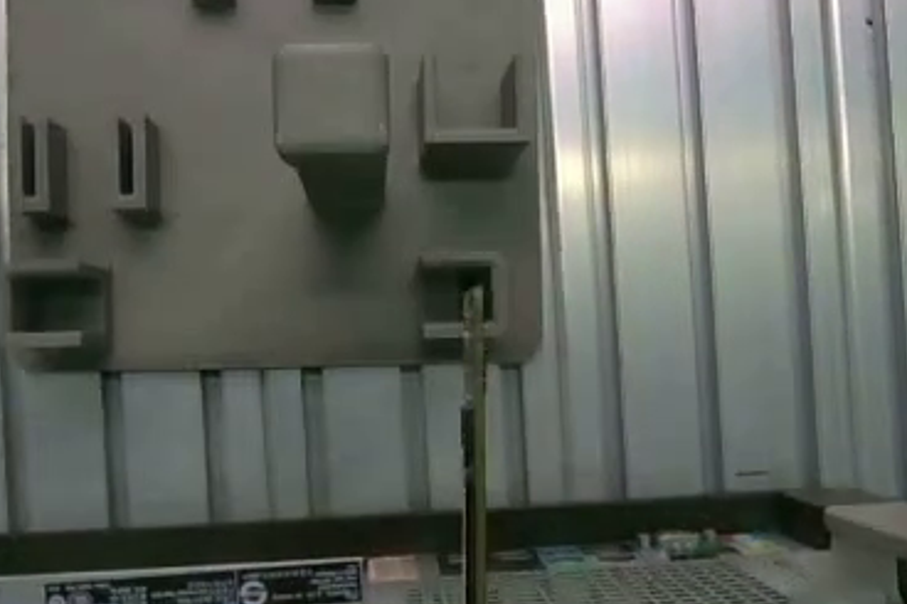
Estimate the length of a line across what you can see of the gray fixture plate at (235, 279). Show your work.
Real size ≈ 20.5 cm
Edges: (10, 96), (537, 84)
Apparent size = √((537 - 10)² + (96 - 84)²) = 527 px
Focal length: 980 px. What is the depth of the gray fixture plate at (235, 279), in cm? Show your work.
Distance from the camera = focal length × real size / apparent size = 980 × 20.5 / 527 = 38.1 cm
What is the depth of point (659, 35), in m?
0.397
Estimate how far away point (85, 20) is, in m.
0.381
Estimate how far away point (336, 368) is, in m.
0.389
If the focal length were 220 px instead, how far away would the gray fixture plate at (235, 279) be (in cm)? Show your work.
Distance from the camera = focal length × real size / apparent size = 220 × 20.5 / 527 = 8.6 cm
